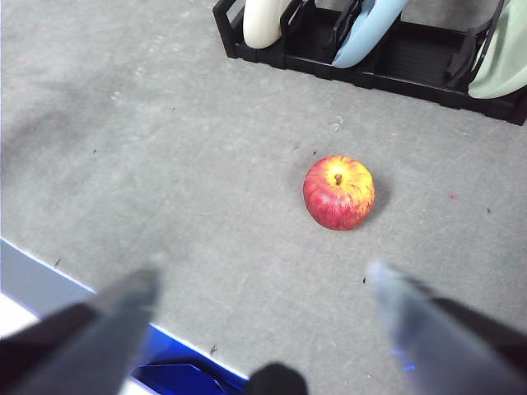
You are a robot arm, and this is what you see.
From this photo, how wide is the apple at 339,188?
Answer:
68 mm.
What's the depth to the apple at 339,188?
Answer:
357 mm.
